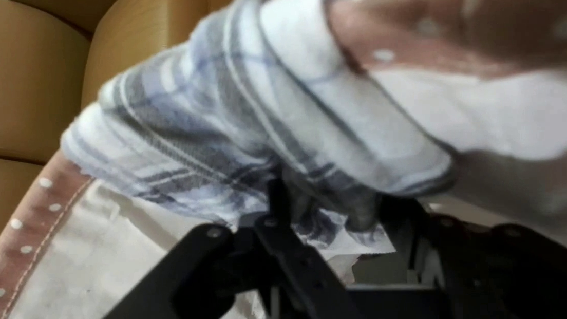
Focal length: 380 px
Input: For this image, determine the depth of the surface at column 302, row 291. No need to be exact.
Output: It's roughly 9 centimeters from the lens.
Input: Which lies at a shorter distance from the camera: the surface at column 39, row 81 or the surface at column 399, row 247?
Output: The surface at column 399, row 247 is closest.
Input: Tell me the distance from the camera to the surface at column 138, row 59. No need to be exact.
Output: It's 111 centimeters away.
Input: Length of the straight line joining the surface at column 271, row 225 and the surface at column 399, row 247? No need to be exact.
Output: The distance is about 5 centimeters.
